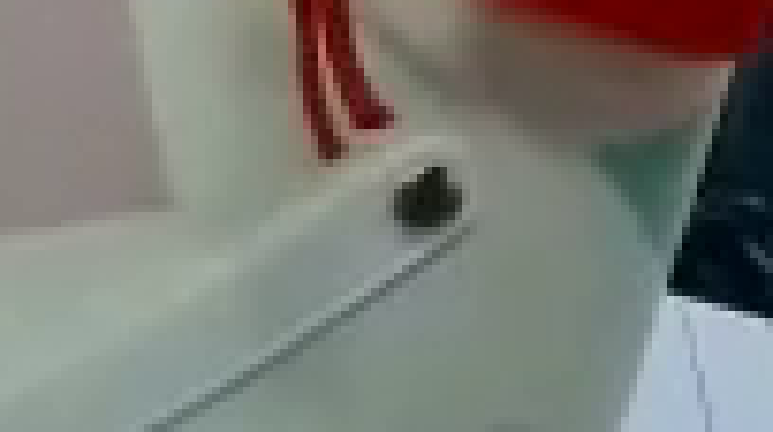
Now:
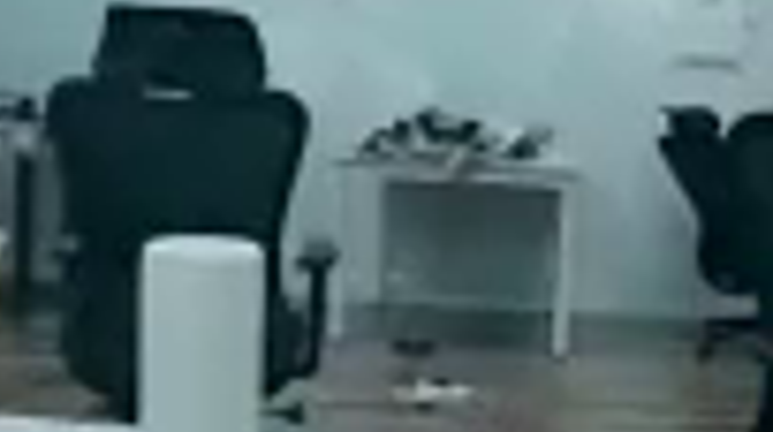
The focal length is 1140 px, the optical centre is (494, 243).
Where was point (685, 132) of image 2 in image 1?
hidden
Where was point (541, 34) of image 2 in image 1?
out of view
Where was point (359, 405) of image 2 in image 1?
hidden
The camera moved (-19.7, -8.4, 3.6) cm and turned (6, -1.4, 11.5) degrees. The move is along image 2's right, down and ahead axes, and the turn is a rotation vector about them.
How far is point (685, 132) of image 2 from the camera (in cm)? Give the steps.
Same point in image 1: hidden, so can't triangulate
Estimated depth ≈ 501.9 cm
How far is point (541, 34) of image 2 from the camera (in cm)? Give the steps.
Same point in image 1: out of view, so can't triangulate
Estimated depth ≈ 533.9 cm
